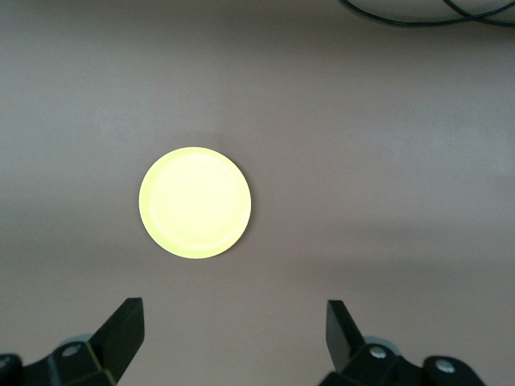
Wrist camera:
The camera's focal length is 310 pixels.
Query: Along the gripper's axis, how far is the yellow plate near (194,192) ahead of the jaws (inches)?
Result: 14 in.
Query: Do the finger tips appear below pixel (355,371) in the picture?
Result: No.
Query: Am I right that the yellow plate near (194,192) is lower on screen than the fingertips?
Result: No.
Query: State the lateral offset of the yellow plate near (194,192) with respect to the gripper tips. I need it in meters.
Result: Left: 0.10 m.
